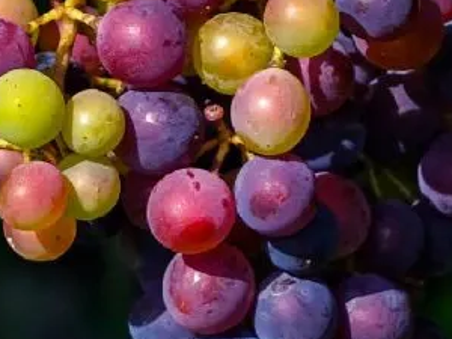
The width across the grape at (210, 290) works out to 0.6 inches.
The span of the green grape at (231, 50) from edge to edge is 0.5 inches.
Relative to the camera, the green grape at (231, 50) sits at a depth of 15.9 inches.
